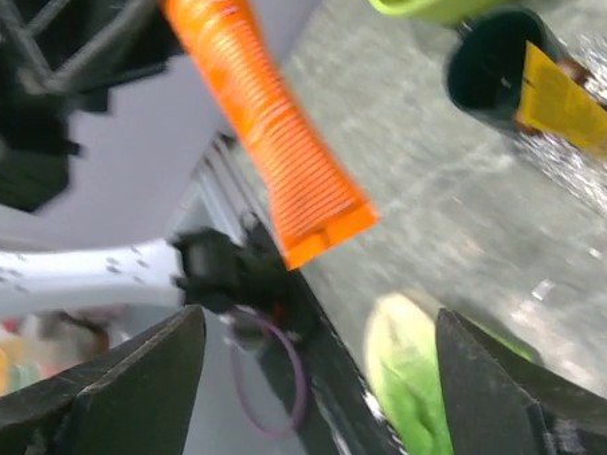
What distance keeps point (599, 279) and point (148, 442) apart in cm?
40.0

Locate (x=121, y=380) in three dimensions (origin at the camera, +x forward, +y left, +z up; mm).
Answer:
(93, 32, -27)

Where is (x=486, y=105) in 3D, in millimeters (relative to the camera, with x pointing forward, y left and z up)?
(476, -167, 111)

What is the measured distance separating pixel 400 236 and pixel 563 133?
0.244 metres

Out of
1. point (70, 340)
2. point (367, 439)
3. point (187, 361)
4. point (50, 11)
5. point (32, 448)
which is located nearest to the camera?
point (32, 448)

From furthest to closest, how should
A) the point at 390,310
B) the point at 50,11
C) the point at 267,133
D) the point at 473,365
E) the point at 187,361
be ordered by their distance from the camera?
the point at 390,310 → the point at 50,11 → the point at 267,133 → the point at 187,361 → the point at 473,365

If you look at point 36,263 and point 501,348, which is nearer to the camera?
point 501,348

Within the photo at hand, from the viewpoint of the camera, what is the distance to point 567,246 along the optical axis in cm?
42.6

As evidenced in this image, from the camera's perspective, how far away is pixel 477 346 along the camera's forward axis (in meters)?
0.106

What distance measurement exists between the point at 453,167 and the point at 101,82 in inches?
14.91

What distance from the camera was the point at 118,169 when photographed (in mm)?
845

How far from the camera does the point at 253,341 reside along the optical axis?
0.702 metres

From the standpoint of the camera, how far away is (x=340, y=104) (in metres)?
0.675

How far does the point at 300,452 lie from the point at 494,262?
32.1cm

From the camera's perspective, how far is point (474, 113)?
41.4 centimetres

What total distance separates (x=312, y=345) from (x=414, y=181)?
0.743 ft

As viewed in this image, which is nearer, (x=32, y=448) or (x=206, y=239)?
(x=32, y=448)

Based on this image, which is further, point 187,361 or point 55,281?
point 55,281

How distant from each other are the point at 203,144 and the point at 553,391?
0.837 m

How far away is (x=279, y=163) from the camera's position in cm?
17.2

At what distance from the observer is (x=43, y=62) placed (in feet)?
0.748

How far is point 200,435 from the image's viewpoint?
761mm

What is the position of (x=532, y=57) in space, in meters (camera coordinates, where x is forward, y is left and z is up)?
(0.302, -0.133, 0.099)
